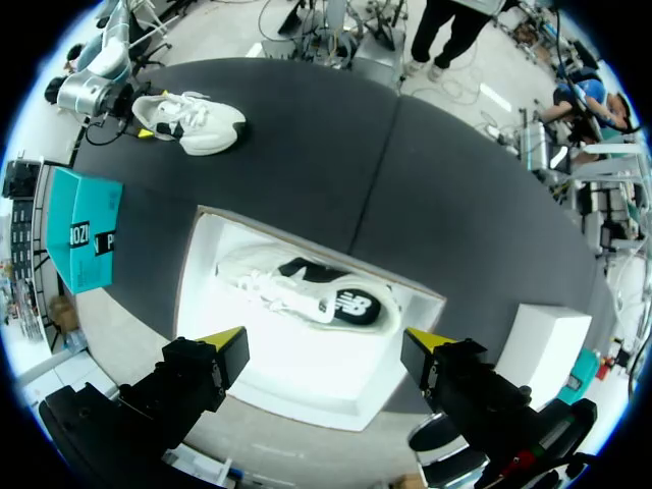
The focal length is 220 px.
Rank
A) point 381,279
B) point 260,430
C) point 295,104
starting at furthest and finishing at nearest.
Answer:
point 260,430
point 295,104
point 381,279

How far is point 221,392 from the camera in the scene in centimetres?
7.5

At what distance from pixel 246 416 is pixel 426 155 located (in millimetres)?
1172

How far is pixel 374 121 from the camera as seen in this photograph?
346 millimetres

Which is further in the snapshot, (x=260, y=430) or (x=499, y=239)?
(x=260, y=430)

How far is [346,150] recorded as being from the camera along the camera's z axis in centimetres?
35.1

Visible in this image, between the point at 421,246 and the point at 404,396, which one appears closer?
the point at 421,246

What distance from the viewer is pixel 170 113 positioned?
0.262m

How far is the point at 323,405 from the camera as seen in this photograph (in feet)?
1.124

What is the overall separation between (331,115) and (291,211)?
19.8 cm

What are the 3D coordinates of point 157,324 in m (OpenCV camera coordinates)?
(-0.416, 0.180, 0.380)

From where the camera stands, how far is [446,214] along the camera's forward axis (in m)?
0.359

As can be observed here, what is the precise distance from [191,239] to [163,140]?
31.8 cm

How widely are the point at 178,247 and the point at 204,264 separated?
10.2cm

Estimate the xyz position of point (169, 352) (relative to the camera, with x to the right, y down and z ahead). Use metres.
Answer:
(-0.066, 0.042, 0.064)

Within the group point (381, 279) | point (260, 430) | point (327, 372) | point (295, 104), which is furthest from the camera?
point (260, 430)

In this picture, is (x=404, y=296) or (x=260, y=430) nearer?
(x=404, y=296)

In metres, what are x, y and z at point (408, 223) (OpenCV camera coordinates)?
(0.142, -0.048, 0.361)

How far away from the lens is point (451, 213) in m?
0.359

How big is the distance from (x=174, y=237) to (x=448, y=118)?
2.066 feet

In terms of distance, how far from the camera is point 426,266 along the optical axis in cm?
36.7

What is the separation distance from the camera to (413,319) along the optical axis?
0.328m

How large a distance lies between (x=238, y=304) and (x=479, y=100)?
1.963 metres
